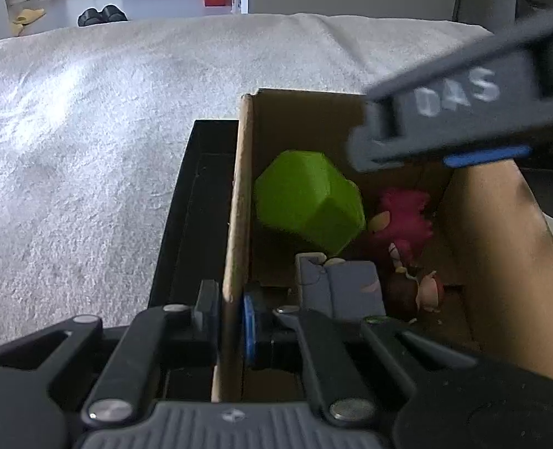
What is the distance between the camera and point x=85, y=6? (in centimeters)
203.0 centimeters from the camera.
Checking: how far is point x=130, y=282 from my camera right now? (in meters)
I'd say 0.246 meters.
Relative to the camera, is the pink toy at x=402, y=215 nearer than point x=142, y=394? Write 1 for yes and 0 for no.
0
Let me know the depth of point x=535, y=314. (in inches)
6.6 inches from the camera.
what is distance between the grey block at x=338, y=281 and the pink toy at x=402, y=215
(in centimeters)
roughly 7.0 centimeters
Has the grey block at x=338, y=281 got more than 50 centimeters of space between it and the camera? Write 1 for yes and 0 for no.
0
